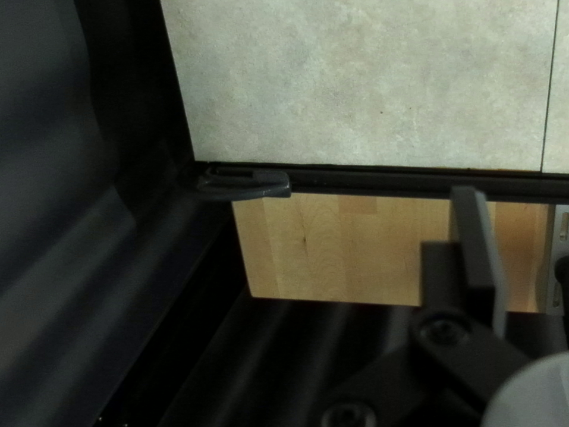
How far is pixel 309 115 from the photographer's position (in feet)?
1.759

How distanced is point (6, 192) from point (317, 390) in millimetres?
432

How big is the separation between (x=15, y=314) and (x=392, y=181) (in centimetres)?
38.5

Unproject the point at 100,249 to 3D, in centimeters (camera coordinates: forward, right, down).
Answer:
(77.4, -20.7, 4.2)

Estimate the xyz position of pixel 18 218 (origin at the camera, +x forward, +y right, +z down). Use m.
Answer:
(0.633, -0.240, 0.005)

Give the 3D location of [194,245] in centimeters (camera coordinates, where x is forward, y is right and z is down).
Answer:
(104.2, -13.8, 5.0)

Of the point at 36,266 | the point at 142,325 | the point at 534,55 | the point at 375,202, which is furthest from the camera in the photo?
the point at 142,325

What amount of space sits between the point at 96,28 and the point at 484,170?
41.3 cm

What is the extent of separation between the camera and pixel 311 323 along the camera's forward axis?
3.088ft

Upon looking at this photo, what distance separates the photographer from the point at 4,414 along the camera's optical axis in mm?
666

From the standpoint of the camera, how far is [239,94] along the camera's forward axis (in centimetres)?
54.3

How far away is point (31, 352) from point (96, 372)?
145 mm

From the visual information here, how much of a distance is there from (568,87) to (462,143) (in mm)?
93

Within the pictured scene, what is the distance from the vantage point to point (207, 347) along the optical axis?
37.31 inches

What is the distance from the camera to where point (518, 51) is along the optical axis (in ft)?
1.504

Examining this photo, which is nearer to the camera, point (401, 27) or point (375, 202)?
point (401, 27)

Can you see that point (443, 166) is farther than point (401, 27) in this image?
Yes

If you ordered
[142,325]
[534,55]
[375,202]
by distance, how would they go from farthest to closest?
[142,325]
[375,202]
[534,55]

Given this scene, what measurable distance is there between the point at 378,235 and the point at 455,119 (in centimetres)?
13.7

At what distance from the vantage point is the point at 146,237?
34.70 inches

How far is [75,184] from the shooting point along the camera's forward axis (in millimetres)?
706

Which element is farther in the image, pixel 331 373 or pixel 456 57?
pixel 331 373

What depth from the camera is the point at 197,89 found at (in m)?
0.552
